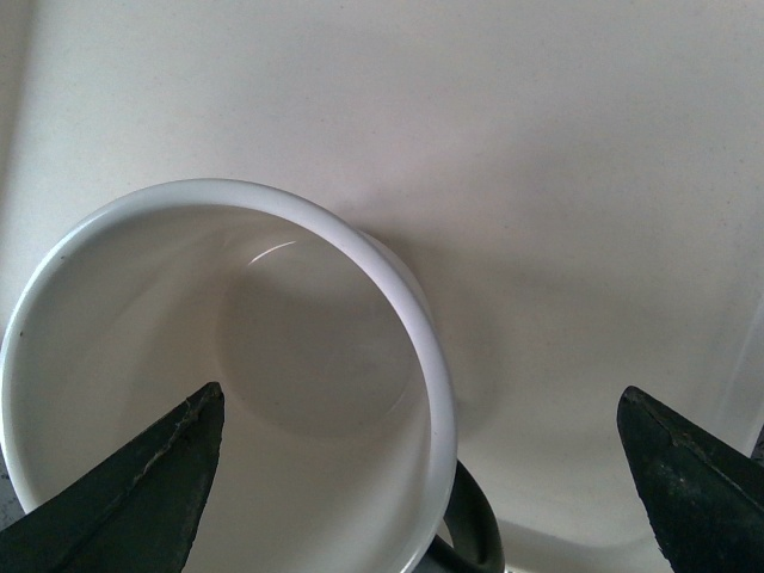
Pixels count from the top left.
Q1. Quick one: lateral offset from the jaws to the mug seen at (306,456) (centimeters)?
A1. 3.5cm to the left

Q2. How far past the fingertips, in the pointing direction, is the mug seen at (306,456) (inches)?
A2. 1.6in

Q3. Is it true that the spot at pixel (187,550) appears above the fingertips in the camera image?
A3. no

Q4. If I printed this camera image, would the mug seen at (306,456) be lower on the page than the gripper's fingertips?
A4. yes

